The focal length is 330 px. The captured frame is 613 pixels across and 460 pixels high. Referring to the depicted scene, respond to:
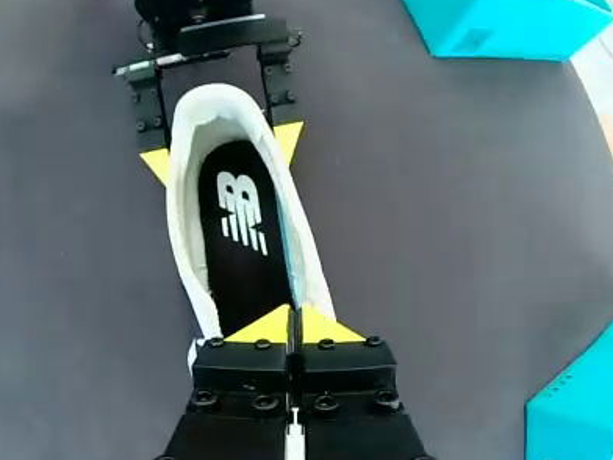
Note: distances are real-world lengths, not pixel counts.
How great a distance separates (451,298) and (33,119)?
44.5 centimetres

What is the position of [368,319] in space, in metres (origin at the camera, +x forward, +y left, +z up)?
(0.264, -0.051, -0.075)

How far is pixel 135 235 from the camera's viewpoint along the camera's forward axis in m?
0.24

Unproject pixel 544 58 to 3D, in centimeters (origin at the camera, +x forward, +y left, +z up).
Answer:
(34.6, -36.3, 23.9)

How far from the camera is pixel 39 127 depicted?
23.6cm

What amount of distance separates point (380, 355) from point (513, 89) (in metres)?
0.40

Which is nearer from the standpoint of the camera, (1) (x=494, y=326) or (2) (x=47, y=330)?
(2) (x=47, y=330)

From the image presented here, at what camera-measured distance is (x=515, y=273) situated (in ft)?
0.96

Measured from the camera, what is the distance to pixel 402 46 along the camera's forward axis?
0.31 m

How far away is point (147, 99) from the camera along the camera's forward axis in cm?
19.1

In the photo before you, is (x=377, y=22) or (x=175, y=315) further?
(x=377, y=22)

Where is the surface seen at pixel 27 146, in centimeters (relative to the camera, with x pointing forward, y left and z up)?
(23.2, 27.8, 7.2)

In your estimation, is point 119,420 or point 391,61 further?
point 391,61

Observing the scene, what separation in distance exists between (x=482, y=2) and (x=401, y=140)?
0.16 metres

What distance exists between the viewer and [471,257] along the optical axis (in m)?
0.29

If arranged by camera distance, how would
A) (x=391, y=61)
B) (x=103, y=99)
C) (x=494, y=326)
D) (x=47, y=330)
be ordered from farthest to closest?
(x=391, y=61) > (x=494, y=326) > (x=103, y=99) > (x=47, y=330)

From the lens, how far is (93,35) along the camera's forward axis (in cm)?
25.6

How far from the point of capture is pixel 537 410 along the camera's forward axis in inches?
10.12

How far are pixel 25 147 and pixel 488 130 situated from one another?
0.49 meters

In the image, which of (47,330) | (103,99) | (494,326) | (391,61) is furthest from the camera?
(391,61)

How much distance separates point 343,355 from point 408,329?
207mm

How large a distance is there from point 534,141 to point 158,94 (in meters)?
0.40

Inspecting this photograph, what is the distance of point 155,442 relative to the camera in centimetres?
22.1
